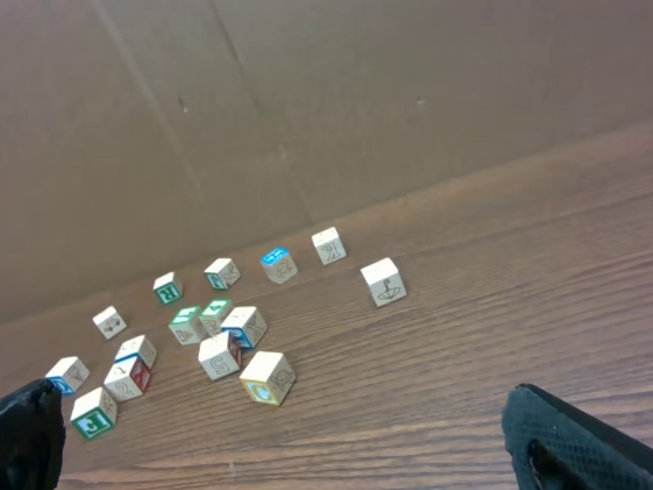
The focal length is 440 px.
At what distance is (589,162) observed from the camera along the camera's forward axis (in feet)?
1.658

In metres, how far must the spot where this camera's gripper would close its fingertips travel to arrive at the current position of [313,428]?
0.254

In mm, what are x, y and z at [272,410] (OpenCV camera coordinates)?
(-44, 135, 358)

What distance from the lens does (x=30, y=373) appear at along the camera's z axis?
592 mm

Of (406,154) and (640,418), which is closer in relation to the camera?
(640,418)

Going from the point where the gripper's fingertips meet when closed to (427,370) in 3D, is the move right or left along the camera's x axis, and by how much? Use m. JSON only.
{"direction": "right", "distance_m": 0.082}

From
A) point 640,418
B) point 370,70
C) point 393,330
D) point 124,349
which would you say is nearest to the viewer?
point 640,418

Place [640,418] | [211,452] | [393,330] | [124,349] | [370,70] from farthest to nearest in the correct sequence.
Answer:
1. [370,70]
2. [124,349]
3. [393,330]
4. [211,452]
5. [640,418]

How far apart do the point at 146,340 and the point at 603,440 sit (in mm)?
494

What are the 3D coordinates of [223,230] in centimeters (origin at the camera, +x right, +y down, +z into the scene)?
(-16.2, -2.2, 68.5)

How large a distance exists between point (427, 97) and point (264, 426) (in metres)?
0.423

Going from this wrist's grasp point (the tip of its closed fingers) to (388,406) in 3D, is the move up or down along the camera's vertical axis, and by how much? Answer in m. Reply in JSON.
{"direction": "down", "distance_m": 0.081}

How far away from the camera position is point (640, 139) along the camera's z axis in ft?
1.661

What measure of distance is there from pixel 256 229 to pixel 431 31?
35.7 cm

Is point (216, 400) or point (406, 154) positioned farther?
point (406, 154)

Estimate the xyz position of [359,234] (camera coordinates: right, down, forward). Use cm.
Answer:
(4.1, -1.3, 57.1)

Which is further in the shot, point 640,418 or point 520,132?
point 520,132

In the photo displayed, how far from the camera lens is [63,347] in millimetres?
624

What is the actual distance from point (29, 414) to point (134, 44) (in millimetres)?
593

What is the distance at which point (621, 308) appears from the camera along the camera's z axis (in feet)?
1.052

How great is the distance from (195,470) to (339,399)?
0.407ft

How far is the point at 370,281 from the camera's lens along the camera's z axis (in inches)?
16.45

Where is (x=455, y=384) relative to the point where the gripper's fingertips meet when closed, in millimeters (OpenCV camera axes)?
(97, 63, 222)

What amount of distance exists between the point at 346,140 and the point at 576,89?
0.903ft

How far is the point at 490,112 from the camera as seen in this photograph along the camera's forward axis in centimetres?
55.5

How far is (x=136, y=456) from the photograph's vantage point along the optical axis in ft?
1.212

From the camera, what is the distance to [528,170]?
21.26 inches
